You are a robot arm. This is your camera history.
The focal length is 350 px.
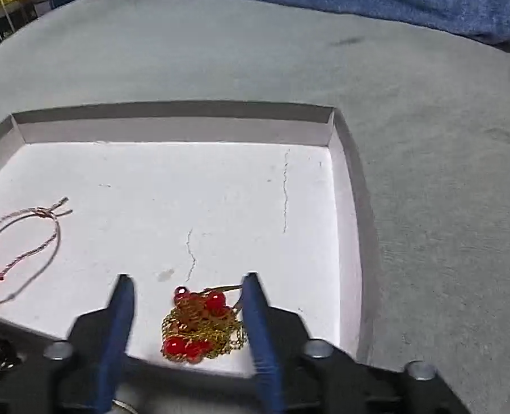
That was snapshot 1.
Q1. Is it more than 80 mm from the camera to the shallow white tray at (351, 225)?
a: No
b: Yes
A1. b

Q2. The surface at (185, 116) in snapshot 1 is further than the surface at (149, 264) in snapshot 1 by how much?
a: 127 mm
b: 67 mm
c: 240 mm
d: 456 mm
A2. b

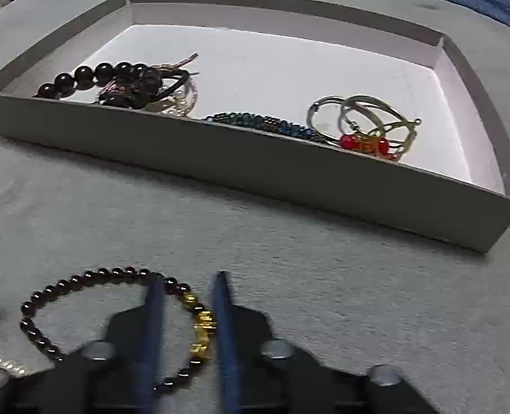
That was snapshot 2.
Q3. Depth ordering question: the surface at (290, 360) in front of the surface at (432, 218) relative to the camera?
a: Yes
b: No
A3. a

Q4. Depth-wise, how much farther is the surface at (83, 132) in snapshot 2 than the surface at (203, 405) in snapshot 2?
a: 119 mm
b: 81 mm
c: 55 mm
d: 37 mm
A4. c

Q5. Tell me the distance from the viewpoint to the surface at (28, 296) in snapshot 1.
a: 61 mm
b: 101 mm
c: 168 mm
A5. c

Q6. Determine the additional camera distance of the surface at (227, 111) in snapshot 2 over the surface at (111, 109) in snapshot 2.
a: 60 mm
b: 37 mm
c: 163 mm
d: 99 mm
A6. a

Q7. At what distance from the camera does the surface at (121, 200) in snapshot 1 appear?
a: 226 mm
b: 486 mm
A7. a

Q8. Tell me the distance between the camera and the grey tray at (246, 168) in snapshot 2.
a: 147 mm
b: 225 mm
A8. a

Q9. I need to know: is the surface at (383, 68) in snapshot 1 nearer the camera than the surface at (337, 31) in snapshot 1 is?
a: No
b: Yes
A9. b

